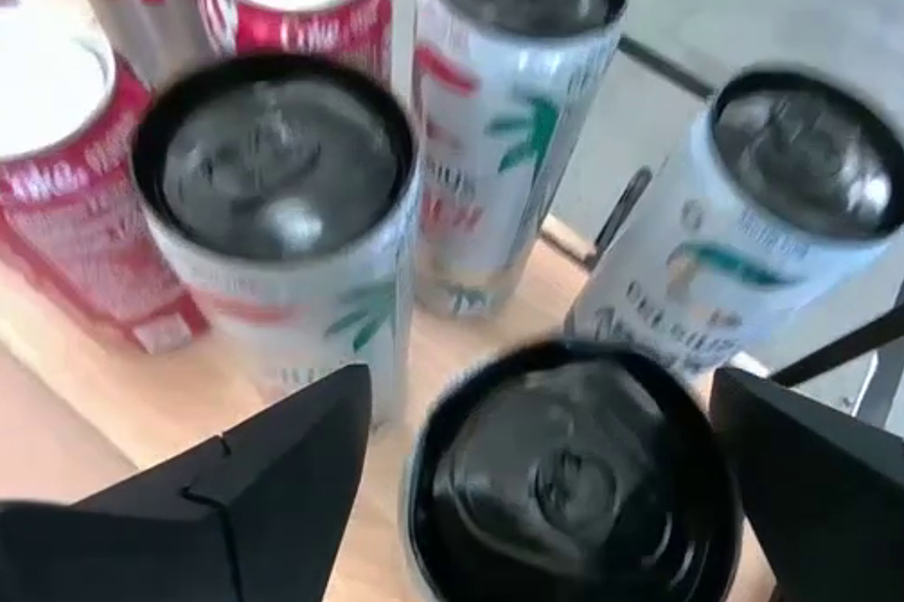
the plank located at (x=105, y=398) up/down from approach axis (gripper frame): down: 6.7 cm
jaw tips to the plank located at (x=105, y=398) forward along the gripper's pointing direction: 10.8 cm
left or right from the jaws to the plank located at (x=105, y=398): left
